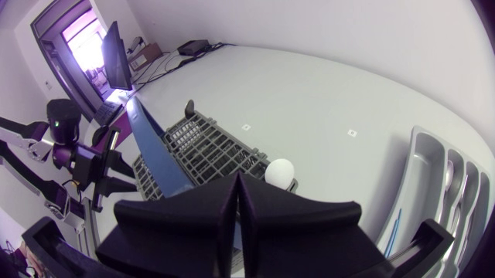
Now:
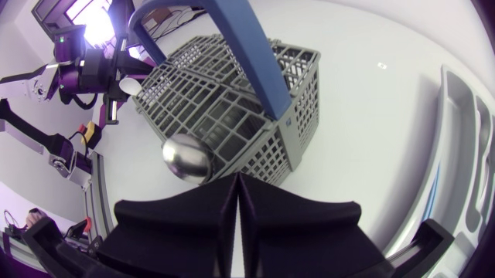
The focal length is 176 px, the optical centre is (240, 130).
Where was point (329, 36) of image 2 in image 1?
[303, 102]
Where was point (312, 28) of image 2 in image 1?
[289, 91]
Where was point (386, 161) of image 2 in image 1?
hidden
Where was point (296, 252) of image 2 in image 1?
on the gripper
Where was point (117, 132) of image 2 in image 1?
hidden
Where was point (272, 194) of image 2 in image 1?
on the gripper
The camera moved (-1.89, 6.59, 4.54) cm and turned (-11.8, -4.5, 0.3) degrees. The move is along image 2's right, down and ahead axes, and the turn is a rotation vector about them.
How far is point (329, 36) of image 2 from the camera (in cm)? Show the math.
Same point in image 1: (303, 102)
Lens distortion: too large to triangulate
Estimated depth ≈ 32.3 cm
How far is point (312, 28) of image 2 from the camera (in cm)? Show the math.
Same point in image 1: (289, 91)
Lens distortion: too large to triangulate
Estimated depth ≈ 36.1 cm
